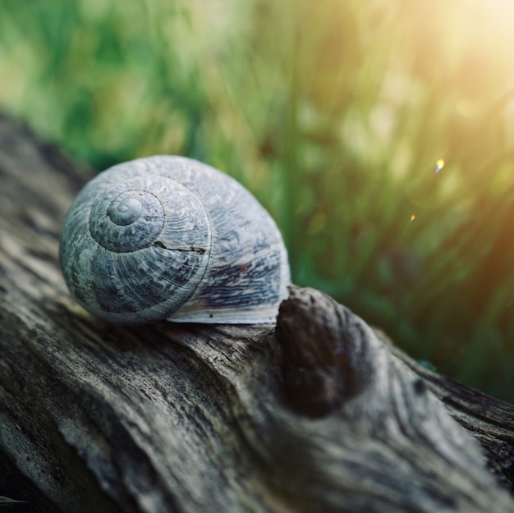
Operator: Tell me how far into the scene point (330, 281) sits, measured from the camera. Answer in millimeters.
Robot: 146
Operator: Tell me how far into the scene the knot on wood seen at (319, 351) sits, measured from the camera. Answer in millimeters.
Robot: 99
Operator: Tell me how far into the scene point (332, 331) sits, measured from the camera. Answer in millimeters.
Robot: 100
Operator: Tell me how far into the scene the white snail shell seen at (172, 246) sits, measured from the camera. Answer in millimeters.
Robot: 114
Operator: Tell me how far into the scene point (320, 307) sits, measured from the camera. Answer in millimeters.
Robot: 102
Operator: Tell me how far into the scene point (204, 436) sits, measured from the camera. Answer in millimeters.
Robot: 102
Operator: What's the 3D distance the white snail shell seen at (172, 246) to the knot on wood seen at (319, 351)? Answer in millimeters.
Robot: 28
